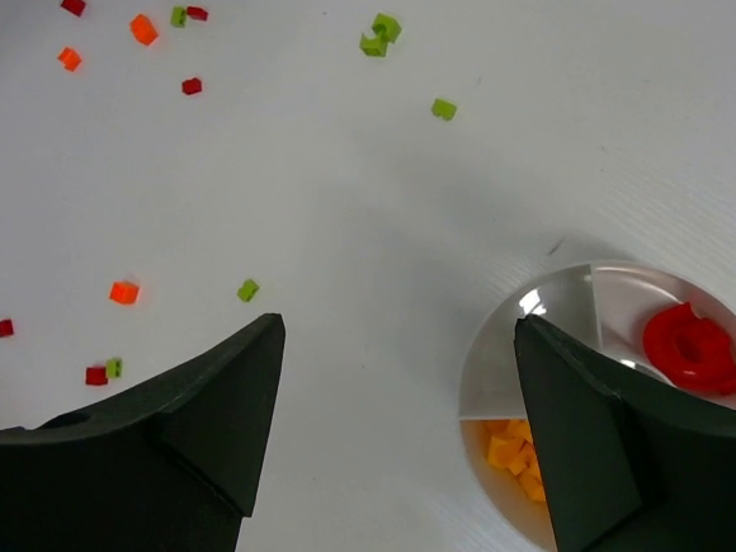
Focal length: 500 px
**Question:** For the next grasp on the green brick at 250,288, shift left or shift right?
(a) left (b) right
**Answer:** a

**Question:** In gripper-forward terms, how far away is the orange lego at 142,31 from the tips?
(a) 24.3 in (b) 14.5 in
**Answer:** b

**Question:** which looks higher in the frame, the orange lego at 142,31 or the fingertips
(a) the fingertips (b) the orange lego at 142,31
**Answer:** b

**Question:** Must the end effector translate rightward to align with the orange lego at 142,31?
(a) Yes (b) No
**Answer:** b

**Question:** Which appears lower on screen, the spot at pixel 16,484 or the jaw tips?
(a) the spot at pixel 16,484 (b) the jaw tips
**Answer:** a

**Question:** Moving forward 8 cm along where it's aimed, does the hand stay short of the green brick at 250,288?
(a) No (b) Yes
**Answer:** b

